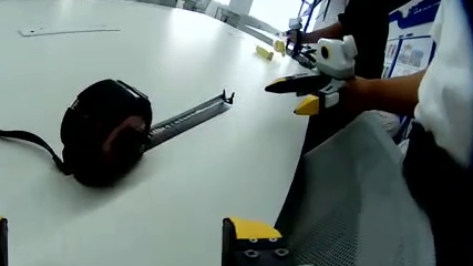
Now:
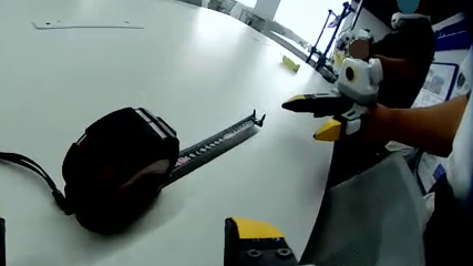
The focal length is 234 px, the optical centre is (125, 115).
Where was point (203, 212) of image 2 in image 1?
[182, 169]
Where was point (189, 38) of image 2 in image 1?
[163, 36]
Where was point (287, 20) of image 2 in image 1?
[262, 14]
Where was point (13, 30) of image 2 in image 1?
[2, 39]
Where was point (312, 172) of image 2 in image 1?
[286, 140]
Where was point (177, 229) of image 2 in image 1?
[160, 183]
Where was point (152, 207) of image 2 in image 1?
[137, 167]
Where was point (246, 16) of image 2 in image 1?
[221, 13]
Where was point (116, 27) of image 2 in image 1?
[94, 30]
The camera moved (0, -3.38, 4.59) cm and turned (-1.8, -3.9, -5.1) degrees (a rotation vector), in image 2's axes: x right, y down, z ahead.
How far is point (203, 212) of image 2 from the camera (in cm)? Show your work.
In image 1: (182, 169)
Lens distortion: too large to triangulate
Depth by eye: about 20.1 cm
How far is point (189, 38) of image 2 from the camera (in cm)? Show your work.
In image 1: (163, 36)
Lens distortion: too large to triangulate
Depth by eye: about 66.6 cm
